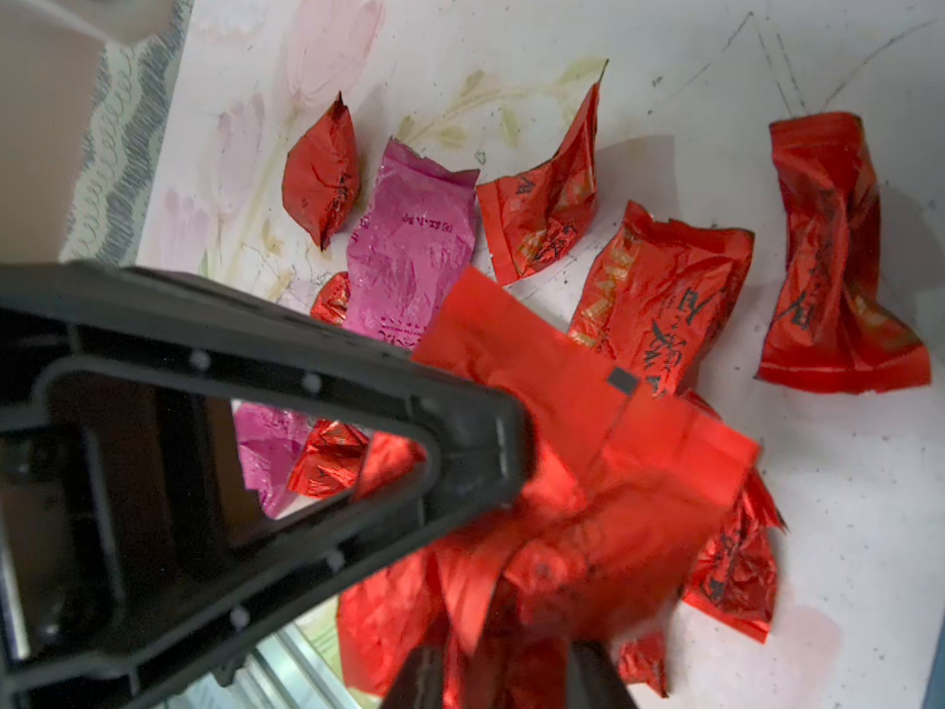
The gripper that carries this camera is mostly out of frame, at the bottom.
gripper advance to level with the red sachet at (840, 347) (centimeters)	10.9
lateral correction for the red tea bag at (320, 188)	left
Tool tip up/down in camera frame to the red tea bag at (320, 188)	up
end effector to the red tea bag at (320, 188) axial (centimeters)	30.6
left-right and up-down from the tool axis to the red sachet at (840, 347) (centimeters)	right by 11.5, up by 0.6
